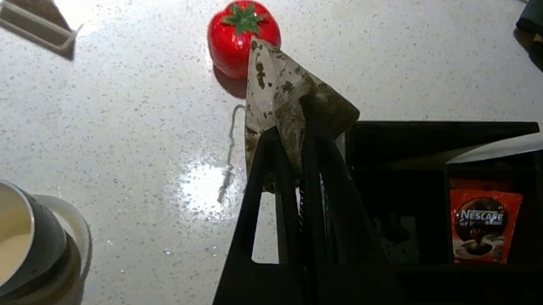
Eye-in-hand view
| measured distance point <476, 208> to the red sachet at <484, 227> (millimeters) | 19 |
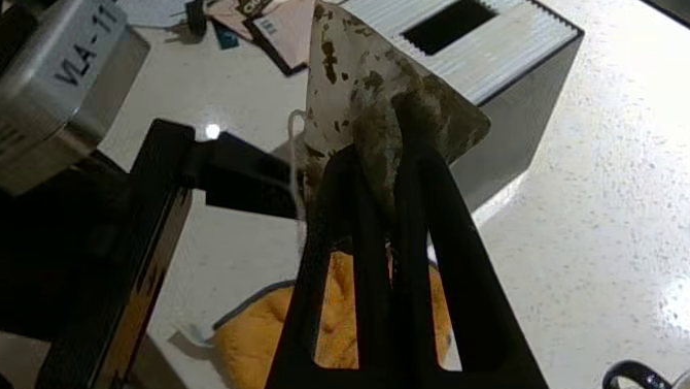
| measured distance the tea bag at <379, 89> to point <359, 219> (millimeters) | 22 |
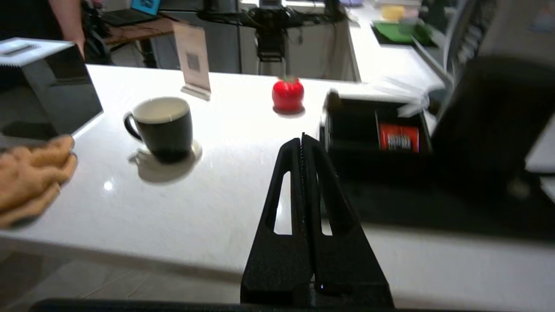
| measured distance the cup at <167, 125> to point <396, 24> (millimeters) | 1205 |
